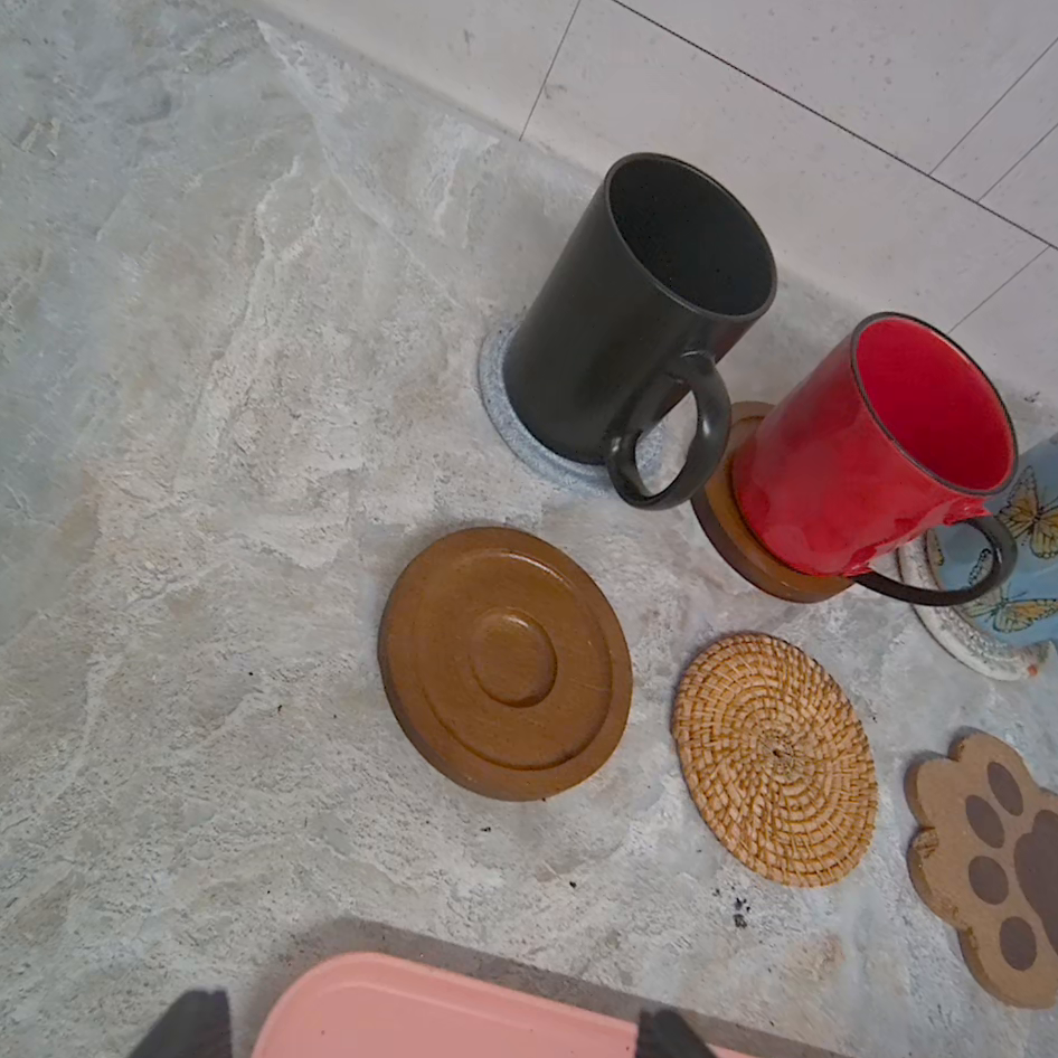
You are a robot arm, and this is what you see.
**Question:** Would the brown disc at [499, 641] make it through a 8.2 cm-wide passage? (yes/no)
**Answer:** No.

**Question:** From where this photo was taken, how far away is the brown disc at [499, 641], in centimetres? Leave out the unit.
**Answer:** 31.7

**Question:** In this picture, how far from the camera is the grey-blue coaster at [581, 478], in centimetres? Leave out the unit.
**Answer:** 36.8

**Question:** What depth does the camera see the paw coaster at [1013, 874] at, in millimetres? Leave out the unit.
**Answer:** 357

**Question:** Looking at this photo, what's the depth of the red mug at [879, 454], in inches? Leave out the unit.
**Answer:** 12.3

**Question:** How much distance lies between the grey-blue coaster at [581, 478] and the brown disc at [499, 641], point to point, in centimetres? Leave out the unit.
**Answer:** 9.8

